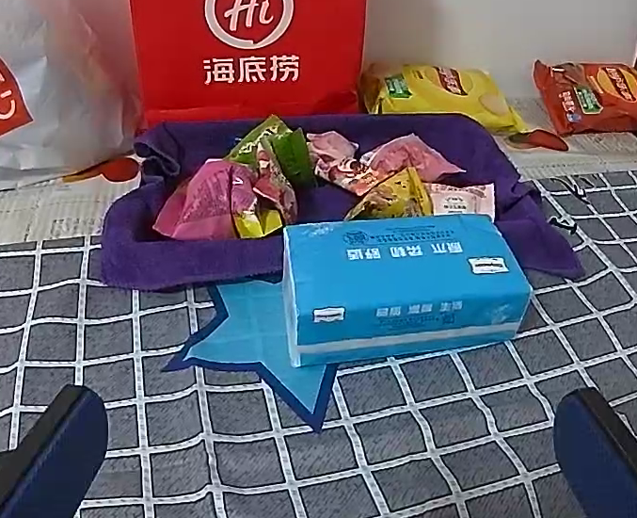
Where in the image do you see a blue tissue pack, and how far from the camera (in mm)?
(403, 289), 356 mm

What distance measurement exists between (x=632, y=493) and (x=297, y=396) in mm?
295

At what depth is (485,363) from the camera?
0.381 meters

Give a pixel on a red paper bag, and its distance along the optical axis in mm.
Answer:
(247, 2), 504 mm

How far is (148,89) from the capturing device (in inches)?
21.55

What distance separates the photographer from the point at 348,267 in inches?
14.46

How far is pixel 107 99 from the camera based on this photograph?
21.51 inches

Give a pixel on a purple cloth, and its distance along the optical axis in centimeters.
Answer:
(172,251), 41.0 centimeters

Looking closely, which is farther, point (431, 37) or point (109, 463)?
point (431, 37)

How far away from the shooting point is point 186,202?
1.408 ft

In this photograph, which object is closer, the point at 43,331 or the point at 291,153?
the point at 43,331

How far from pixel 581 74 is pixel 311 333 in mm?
555

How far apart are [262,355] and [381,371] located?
0.080 metres

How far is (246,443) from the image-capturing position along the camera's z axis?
0.330 meters

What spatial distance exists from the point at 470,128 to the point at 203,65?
0.922ft

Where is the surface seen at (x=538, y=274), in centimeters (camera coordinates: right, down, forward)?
(18.0, 1.4, 45.0)

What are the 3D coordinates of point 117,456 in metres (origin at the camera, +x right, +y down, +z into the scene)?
(-0.119, 0.118, 0.316)

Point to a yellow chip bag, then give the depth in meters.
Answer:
(440, 93), 0.625 meters

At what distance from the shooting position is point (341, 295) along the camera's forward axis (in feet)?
1.155

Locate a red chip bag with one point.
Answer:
[602, 96]

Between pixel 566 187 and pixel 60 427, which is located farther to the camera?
pixel 566 187

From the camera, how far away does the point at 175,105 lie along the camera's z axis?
564 mm
